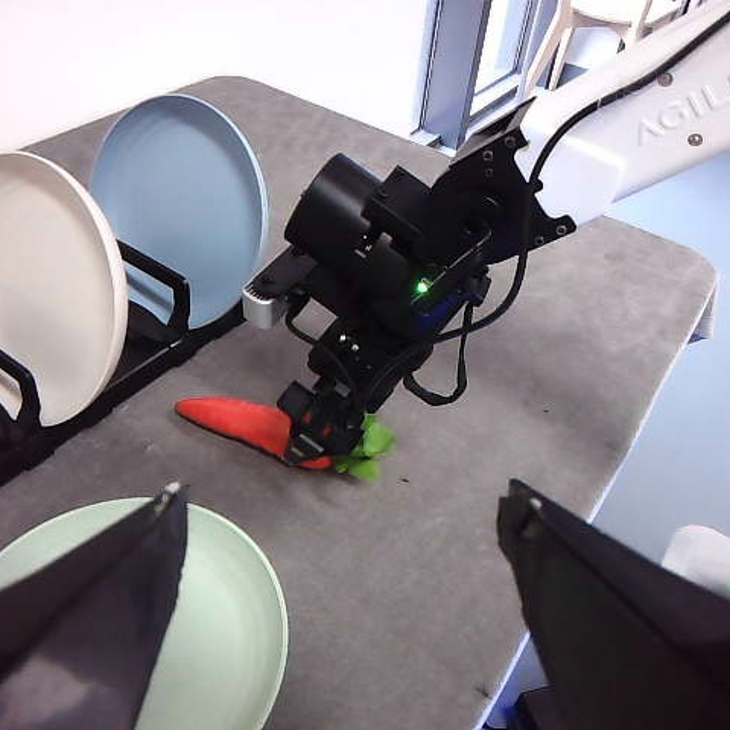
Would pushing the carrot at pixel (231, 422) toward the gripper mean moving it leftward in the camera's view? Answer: no
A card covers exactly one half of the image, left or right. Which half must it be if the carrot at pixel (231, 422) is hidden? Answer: left
